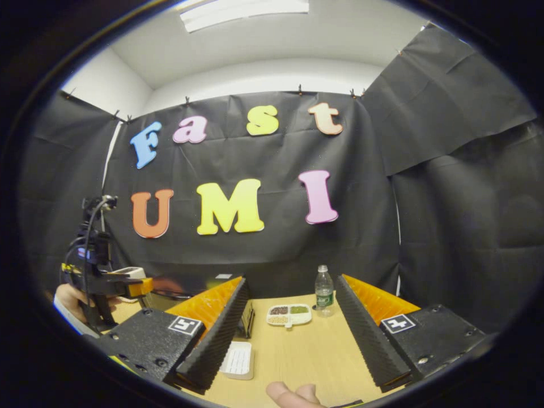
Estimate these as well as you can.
The point at (331,203) has a depth from the camera of 87.2 centimeters.
Subtracting the depth of the point at (399,250) from that of the point at (296,110) gives 19.1 centimeters.
Along the camera's viewing axis, the point at (292,294) is 82.9 centimeters out.
Relative to the camera, the point at (429,278) sits at a depth of 51.2 centimeters.
The estimated depth of the point at (262,262) from the camera is 86.2 centimeters.
